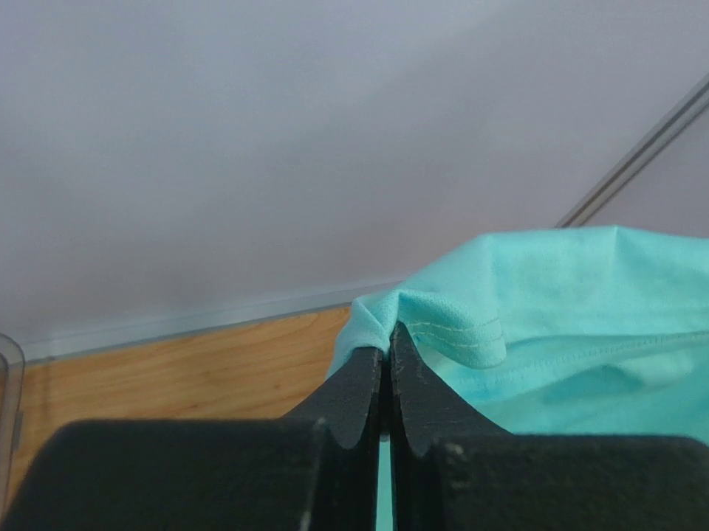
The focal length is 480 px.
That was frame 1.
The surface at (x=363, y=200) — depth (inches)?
23 inches
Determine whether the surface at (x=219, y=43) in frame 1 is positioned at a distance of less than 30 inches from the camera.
Yes
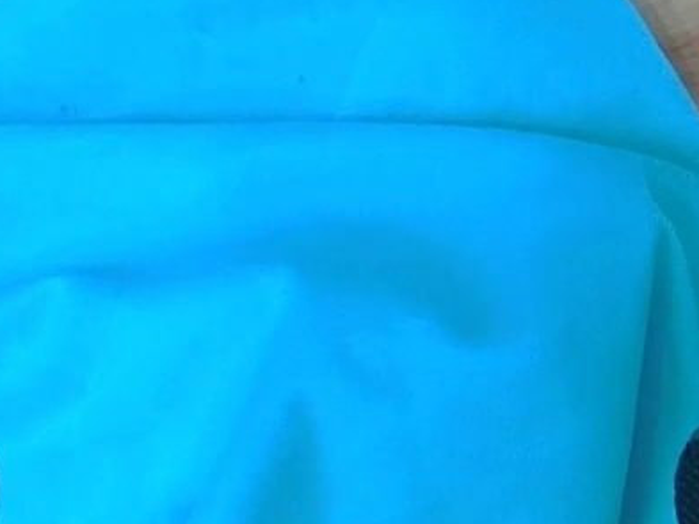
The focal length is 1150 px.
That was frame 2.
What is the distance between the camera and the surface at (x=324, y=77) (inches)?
13 inches
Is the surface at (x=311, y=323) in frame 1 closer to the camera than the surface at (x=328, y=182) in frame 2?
No
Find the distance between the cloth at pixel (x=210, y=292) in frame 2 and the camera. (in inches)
12 inches
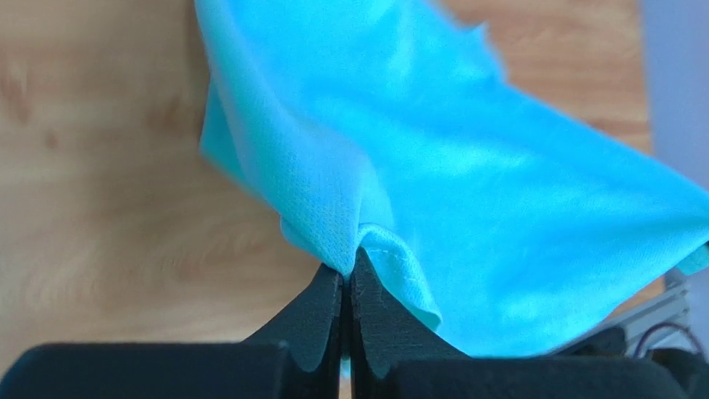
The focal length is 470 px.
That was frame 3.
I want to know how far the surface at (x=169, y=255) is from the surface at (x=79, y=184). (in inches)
3 inches
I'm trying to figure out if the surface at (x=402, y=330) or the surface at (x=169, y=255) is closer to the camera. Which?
The surface at (x=402, y=330)
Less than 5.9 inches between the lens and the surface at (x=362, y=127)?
No
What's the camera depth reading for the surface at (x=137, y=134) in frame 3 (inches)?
12 inches
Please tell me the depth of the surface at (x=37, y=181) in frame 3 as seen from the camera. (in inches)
11 inches
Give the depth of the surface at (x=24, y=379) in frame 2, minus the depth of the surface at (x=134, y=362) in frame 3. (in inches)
12 inches
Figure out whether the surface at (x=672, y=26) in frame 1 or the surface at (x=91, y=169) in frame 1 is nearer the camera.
The surface at (x=91, y=169) in frame 1
